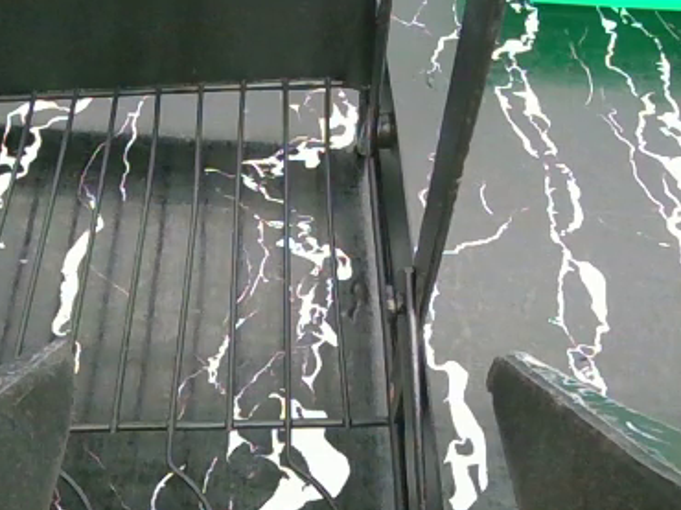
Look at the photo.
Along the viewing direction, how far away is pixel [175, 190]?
29.0 centimetres
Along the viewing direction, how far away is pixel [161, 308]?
25.8 centimetres
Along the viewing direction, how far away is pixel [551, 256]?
28.9 centimetres
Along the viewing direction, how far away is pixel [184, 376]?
24.4 centimetres
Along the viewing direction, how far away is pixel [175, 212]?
28.4 centimetres
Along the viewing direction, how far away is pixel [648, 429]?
10.4 centimetres
